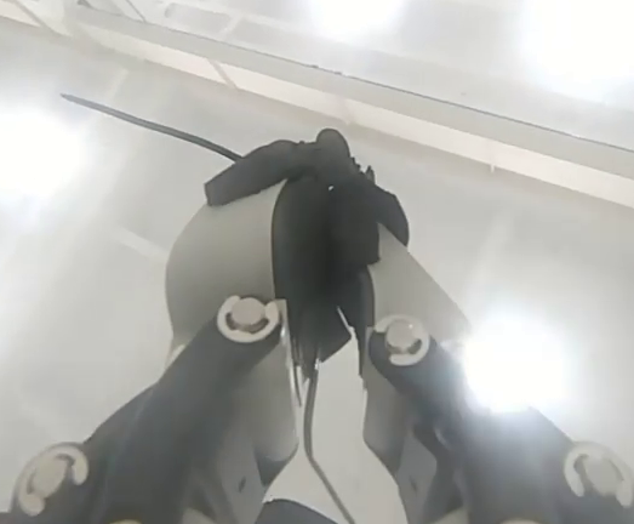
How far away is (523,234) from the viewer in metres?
3.684

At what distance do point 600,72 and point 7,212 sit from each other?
470.5 centimetres

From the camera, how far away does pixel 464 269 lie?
3.761 m

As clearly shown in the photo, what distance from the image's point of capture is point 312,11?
418.9 centimetres

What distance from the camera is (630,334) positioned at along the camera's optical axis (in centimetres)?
333.1

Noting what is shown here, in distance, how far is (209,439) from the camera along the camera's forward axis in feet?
0.268

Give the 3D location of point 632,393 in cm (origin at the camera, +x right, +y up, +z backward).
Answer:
(190.0, -75.7, -327.1)

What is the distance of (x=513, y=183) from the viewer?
3789mm

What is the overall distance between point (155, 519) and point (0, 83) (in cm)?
594.2

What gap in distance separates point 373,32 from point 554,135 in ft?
5.158

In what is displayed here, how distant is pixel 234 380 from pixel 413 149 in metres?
4.161

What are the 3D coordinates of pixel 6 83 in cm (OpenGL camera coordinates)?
(-285.9, 169.6, -496.3)

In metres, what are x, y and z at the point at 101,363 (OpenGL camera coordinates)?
(-1.663, -0.743, -4.411)

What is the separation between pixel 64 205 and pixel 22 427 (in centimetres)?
174.2

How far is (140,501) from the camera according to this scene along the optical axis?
0.237 ft

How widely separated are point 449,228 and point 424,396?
3.908 metres

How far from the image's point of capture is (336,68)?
405.9 centimetres

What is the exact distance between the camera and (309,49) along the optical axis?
4.176 m
